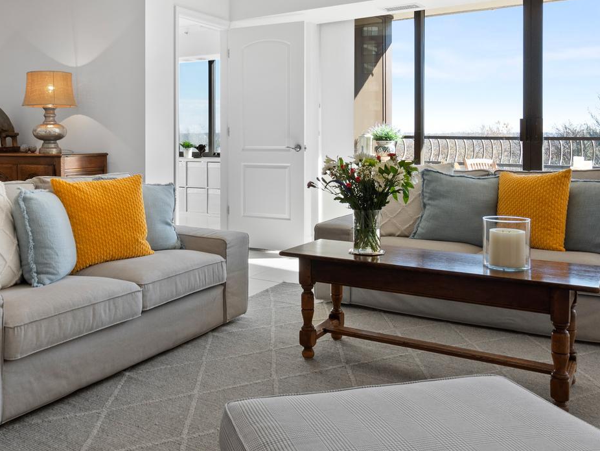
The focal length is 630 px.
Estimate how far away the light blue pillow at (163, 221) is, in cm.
330.9
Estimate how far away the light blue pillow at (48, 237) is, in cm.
255.9
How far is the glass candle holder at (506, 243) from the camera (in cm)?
256.4
